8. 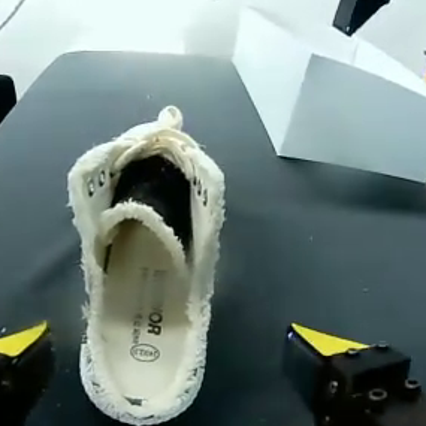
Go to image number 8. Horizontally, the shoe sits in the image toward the left.
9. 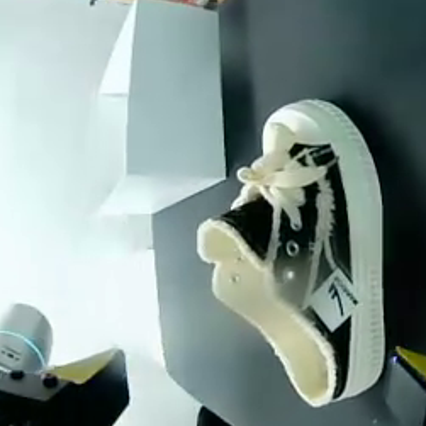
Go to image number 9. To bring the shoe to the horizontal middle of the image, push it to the left.
